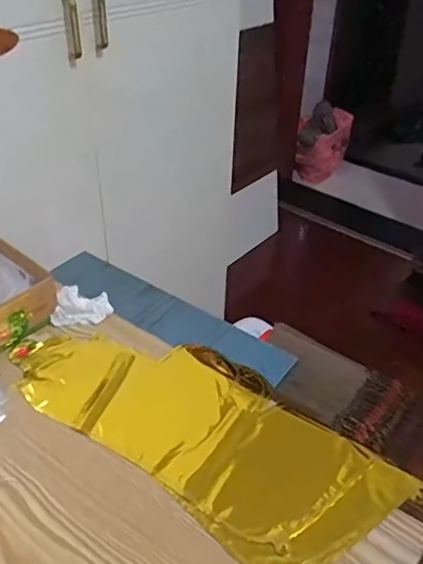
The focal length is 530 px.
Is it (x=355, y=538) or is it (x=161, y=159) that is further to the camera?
(x=161, y=159)

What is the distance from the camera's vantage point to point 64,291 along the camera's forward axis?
0.704 m

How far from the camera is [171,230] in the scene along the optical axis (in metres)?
1.688

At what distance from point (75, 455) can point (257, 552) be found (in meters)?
0.204

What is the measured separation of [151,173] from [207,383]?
107.0 cm

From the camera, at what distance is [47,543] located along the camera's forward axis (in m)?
0.478

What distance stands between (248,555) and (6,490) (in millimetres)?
239

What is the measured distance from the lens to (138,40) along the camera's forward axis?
4.452 feet

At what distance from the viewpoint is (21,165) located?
113.7 cm

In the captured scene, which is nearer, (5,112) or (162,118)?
(5,112)

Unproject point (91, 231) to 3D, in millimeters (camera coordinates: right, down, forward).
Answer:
(-274, -114, 1204)

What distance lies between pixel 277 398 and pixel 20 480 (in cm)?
29.5

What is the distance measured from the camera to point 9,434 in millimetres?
564

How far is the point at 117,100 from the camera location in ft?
4.838

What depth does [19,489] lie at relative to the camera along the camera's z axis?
1.702 feet

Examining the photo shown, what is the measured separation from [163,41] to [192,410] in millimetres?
1067

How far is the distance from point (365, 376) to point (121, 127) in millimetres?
975

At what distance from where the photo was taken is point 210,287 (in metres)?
1.787

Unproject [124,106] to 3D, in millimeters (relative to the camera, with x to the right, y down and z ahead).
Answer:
(-244, -492, 1472)

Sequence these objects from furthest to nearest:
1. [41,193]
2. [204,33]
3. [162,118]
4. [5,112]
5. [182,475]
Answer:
[162,118] → [204,33] → [41,193] → [5,112] → [182,475]

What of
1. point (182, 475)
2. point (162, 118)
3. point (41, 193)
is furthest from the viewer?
point (162, 118)

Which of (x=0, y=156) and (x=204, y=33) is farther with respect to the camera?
(x=204, y=33)

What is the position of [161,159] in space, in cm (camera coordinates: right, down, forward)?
(-14.7, -35.8, 154.5)
